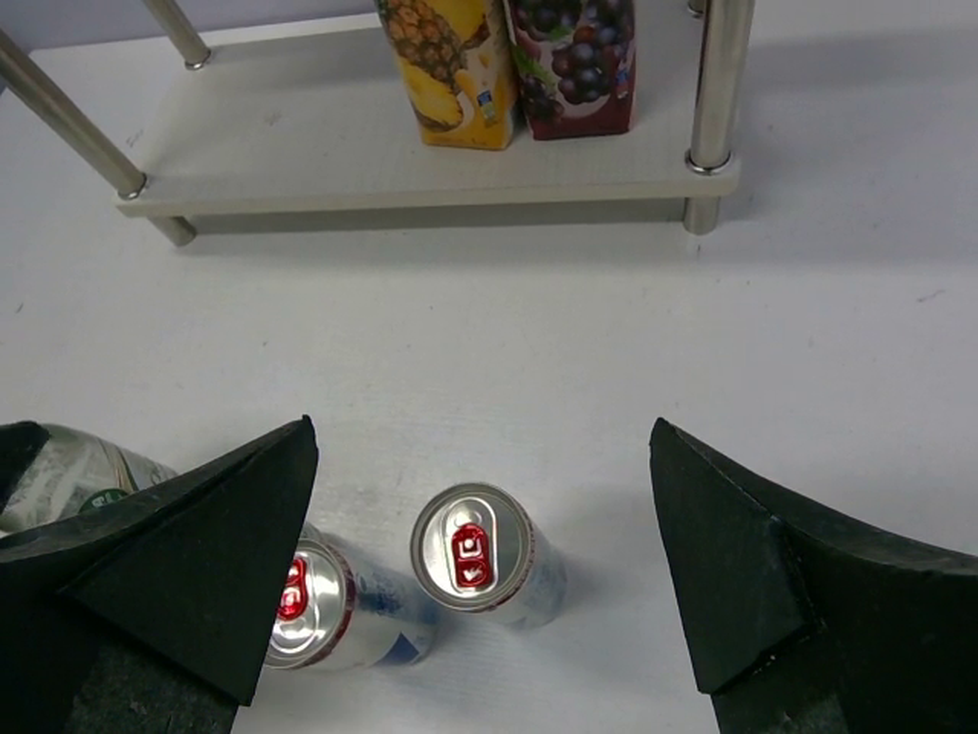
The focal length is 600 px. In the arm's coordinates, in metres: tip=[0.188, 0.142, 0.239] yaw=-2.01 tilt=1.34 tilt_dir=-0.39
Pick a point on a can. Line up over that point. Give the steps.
Can: at (483, 561)
Where the gripper would land: (578, 570)
Offset right in the image ≈ -0.024 m
Offset up in the image ≈ -0.014 m
Image right, in the arm's axes = (cos(yaw), sin(yaw)) = (cos(-2.01), sin(-2.01)) = (-0.425, -0.905)
Image up, in the arm's axes = (-sin(yaw), cos(yaw)) = (0.905, -0.425)
Move = offset right × image right + offset up × image up = -0.024 × (-0.425, -0.905) + (-0.014) × (0.905, -0.425) = (-0.002, 0.028) m
Target = tip + move = (0.188, 0.142) + (-0.002, 0.028) = (0.186, 0.170) m
Length of the move = √((-0.002)² + 0.028²) = 0.028 m
Lined up already (within 0.02 m)? 0.028 ≥ 0.02, so no
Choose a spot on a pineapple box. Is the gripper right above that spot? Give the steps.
Pineapple box: at (450, 45)
Where the gripper would land: (578, 570)
Offset right in the image ≈ -0.048 m
Offset up in the image ≈ 0.285 m
Image right, in the arm's axes = (cos(yaw), sin(yaw)) = (cos(-2.01), sin(-2.01)) = (-0.425, -0.905)
Image up, in the arm's axes = (-sin(yaw), cos(yaw)) = (0.905, -0.425)
Move = offset right × image right + offset up × image up = -0.048 × (-0.425, -0.905) + 0.285 × (0.905, -0.425) = (0.278, -0.078) m
Target = tip + move = (0.188, 0.142) + (0.278, -0.078) = (0.466, 0.064) m
Length of the move = √(0.278² + (-0.078)²) = 0.289 m
Lined up (within 0.02 m)? 0.289 ≥ 0.02, so no
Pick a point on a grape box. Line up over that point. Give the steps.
Grape box: at (572, 45)
Where the gripper would land: (578, 570)
Offset right in the image ≈ 0.025 m
Offset up in the image ≈ 0.280 m
Image right, in the arm's axes = (cos(yaw), sin(yaw)) = (cos(-2.01), sin(-2.01)) = (-0.425, -0.905)
Image up, in the arm's axes = (-sin(yaw), cos(yaw)) = (0.905, -0.425)
Move = offset right × image right + offset up × image up = 0.025 × (-0.425, -0.905) + 0.280 × (0.905, -0.425) = (0.243, -0.142) m
Target = tip + move = (0.188, 0.142) + (0.243, -0.142) = (0.431, 0.000) m
Length of the move = √(0.243² + (-0.142)²) = 0.281 m
Lined up already (within 0.02 m)? 0.281 ≥ 0.02, so no
